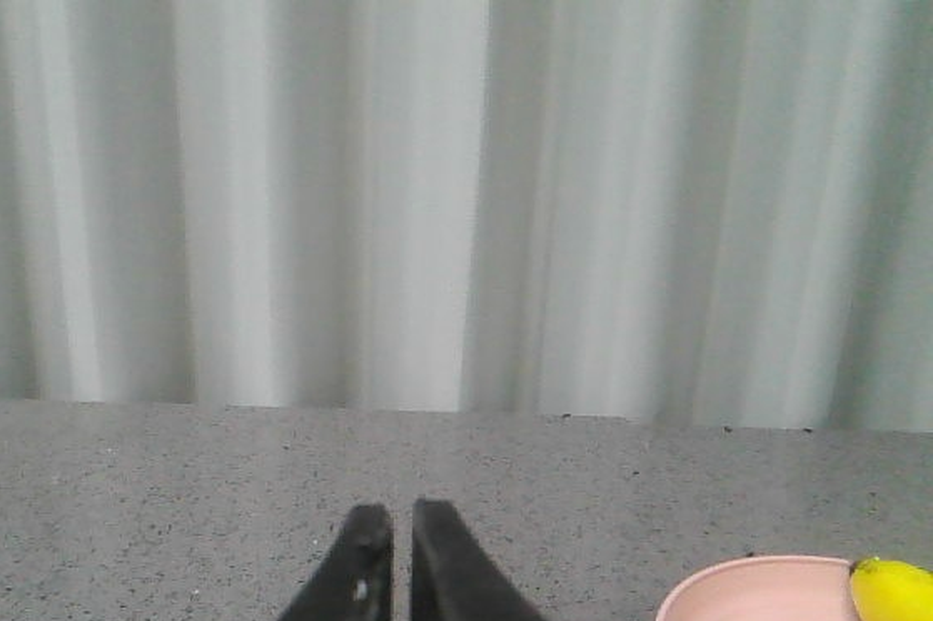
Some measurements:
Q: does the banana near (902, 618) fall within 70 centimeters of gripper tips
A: yep
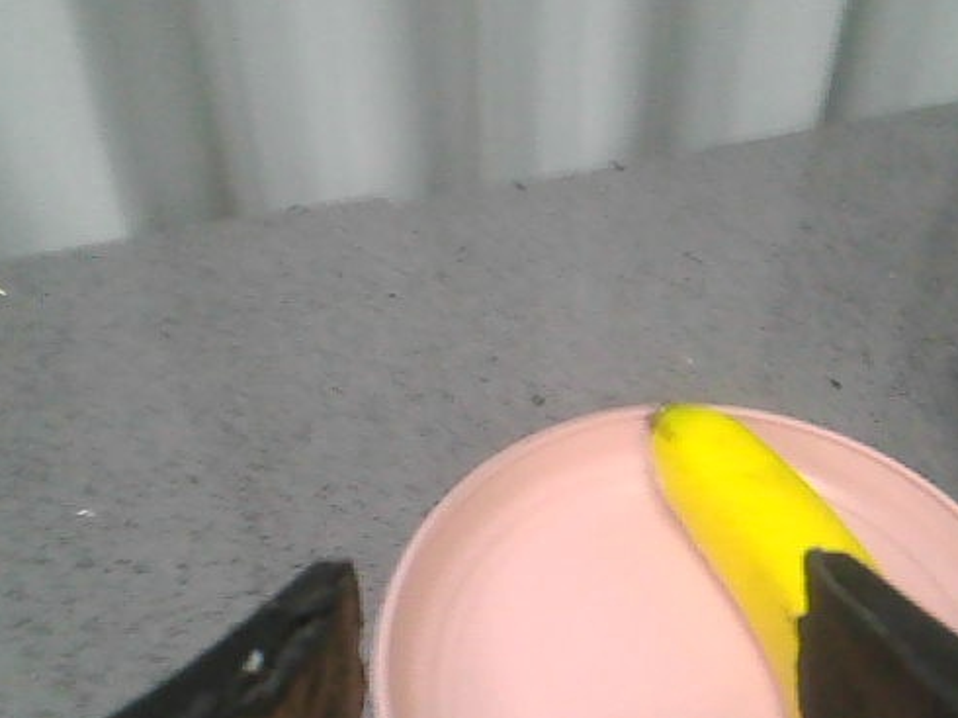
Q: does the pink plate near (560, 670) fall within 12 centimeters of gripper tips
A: nope
